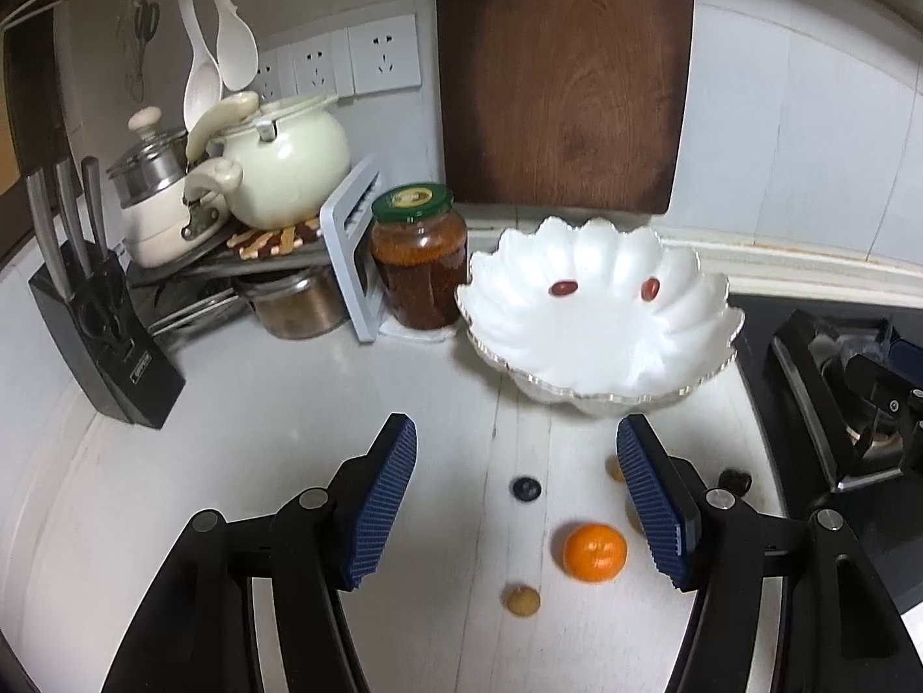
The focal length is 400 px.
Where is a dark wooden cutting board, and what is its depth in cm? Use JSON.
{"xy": [563, 44], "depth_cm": 34.0}
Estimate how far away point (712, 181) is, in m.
0.449
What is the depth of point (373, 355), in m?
0.417
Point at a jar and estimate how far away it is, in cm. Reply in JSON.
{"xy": [420, 257], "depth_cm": 37.1}
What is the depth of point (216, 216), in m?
0.372
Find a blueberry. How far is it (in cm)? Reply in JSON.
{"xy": [525, 489], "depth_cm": 28.8}
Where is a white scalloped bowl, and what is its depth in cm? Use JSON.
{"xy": [683, 331], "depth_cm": 41.2}
